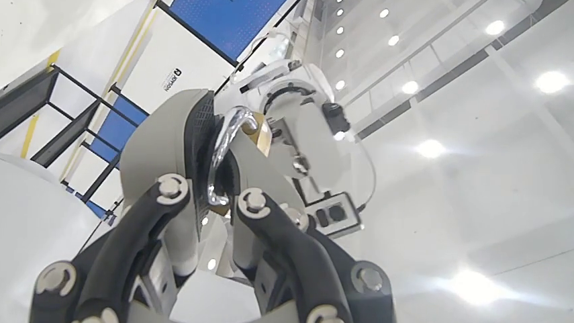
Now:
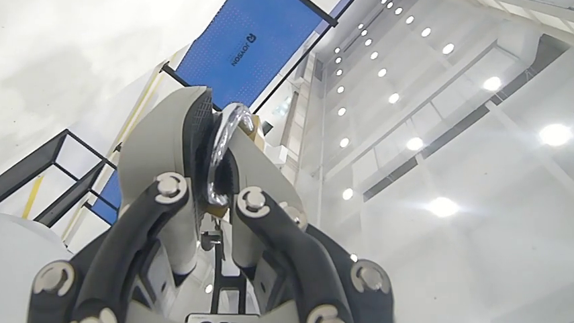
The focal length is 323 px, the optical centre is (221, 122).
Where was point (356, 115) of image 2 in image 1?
[354, 57]
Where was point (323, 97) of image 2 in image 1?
[321, 38]
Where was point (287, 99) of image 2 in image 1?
[285, 39]
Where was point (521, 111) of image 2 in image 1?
[520, 57]
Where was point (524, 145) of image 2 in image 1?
[519, 91]
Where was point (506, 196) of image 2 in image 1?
[494, 140]
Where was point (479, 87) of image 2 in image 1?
[481, 31]
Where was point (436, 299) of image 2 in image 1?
[416, 234]
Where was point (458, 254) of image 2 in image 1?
[441, 194]
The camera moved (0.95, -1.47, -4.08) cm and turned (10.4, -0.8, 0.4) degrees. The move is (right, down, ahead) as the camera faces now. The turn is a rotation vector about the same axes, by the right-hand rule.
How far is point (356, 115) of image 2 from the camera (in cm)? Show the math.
Match in image 1: (354, 57)
Lens distortion: small
Corrected for the turn = (354, 57) rotated by (-10.4, 0.8, -0.4) degrees = (356, 115)
Parallax in x = 356 − 356 = 0 px, too small to triangulate
Depth by eye ≈ 1156.5 cm
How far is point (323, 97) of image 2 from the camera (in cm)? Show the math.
Match in image 1: (321, 38)
Lens distortion: small
Corrected for the turn = (321, 38) rotated by (-10.4, 0.8, -0.4) degrees = (323, 97)
Parallax in x = 323 − 323 = 0 px, too small to triangulate
Depth by eye ≈ 1314.8 cm
